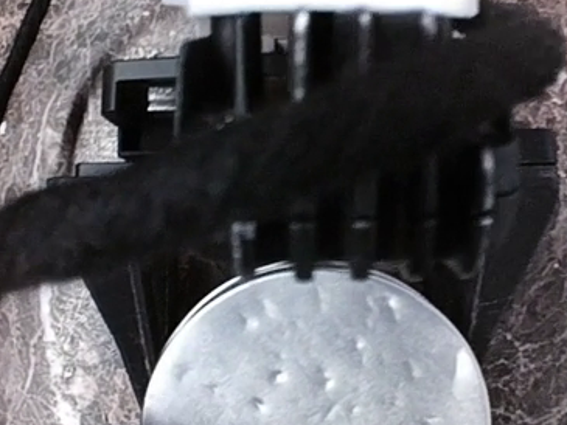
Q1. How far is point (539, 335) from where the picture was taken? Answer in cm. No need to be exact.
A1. The range from the camera to point (539, 335) is 18 centimeters.

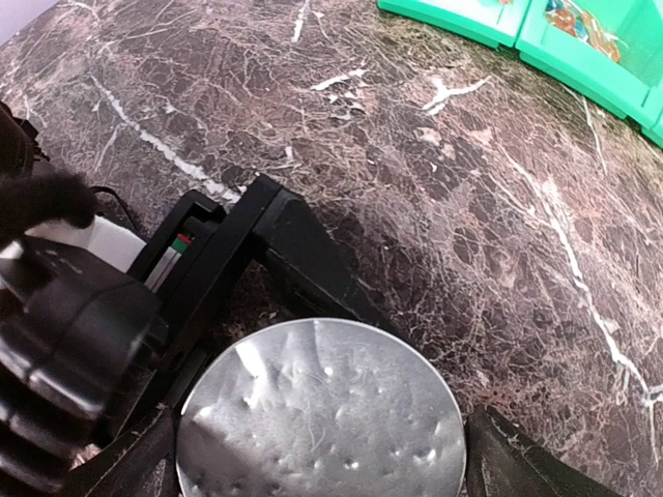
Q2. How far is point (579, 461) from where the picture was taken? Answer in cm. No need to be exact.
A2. The range from the camera to point (579, 461) is 13 centimeters.

